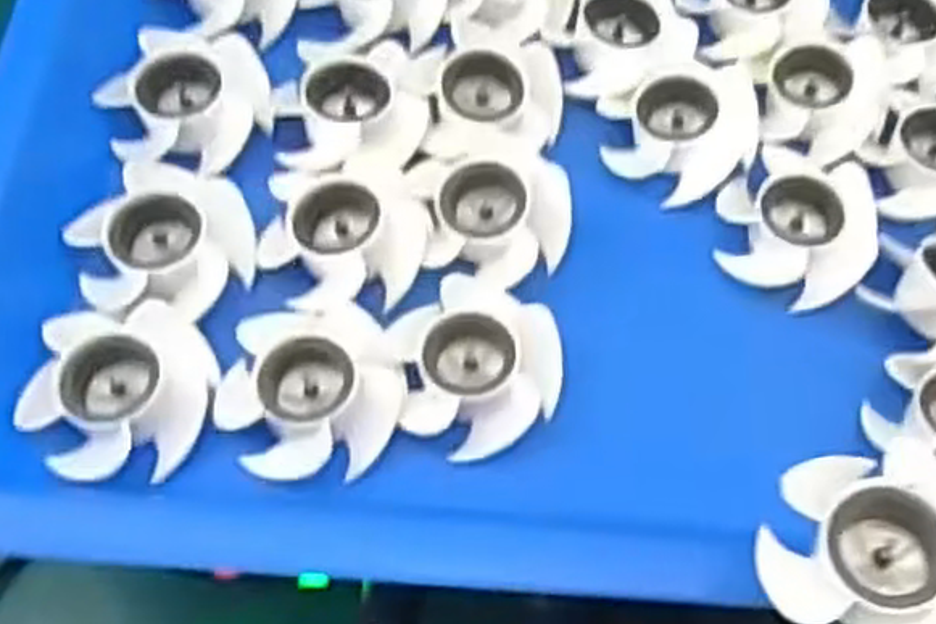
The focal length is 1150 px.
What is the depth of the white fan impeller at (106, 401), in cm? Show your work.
Edge pixels: (18, 395), (212, 394)
True size ≈ 4.7 cm
Apparent size = sqrt((212 - 18)^2 + (395 - 394)^2) = 194 px
Distance from the camera = focal length * true size / apparent size = 1150 * 4.7 / 194 = 27.9 cm
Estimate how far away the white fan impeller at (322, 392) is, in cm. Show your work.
Edge pixels: (216, 392), (406, 392)
True size ≈ 4.7 cm
Apparent size = 406 - 216 = 190 px
Distance from the camera = focal length * true size / apparent size = 1150 * 4.7 / 190 = 28.4 cm
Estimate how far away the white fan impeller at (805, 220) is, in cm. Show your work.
Edge pixels: (713, 256), (878, 256)
True size ≈ 4.5 cm
Apparent size = 878 - 713 = 165 px
Distance from the camera = focal length * true size / apparent size = 1150 * 4.5 / 165 = 31.4 cm
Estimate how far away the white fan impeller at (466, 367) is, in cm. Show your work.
Edge pixels: (470, 275), (470, 463)
True size ≈ 4.7 cm
Apparent size = 463 - 275 = 188 px
Distance from the camera = focal length * true size / apparent size = 1150 * 4.7 / 188 = 28.8 cm
